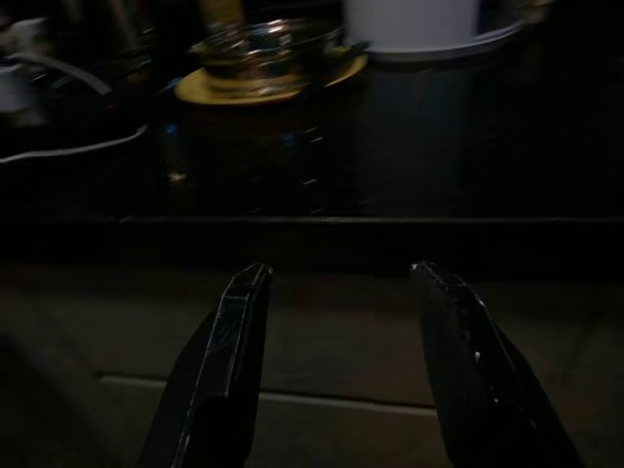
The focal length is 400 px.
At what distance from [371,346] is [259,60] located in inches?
11.68

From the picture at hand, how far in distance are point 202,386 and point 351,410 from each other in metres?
0.395

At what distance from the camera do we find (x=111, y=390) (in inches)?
19.92

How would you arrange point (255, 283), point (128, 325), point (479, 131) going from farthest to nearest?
point (128, 325) → point (479, 131) → point (255, 283)

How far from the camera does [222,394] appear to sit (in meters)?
0.065

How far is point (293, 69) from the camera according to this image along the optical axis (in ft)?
1.355

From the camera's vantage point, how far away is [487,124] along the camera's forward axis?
1.044 feet

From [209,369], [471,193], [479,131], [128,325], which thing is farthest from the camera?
[128,325]

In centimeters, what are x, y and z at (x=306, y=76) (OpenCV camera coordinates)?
(-0.8, -16.3, 42.2)

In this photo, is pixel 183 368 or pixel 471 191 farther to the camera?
pixel 471 191

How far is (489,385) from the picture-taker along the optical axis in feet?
0.221

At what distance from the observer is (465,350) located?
0.076 meters

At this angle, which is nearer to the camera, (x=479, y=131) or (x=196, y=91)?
(x=479, y=131)

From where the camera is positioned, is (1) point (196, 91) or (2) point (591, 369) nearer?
(2) point (591, 369)

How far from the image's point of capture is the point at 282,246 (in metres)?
0.255

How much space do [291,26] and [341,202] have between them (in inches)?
14.23

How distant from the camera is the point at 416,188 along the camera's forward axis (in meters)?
0.254

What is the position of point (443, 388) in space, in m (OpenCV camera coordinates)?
(0.027, 0.034, 0.084)

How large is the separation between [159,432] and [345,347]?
0.995 ft

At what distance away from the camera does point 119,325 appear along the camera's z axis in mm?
402

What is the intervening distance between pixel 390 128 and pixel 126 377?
0.418m

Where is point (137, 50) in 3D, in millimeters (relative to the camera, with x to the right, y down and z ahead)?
(-243, -248, 546)

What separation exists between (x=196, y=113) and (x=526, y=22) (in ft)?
1.629
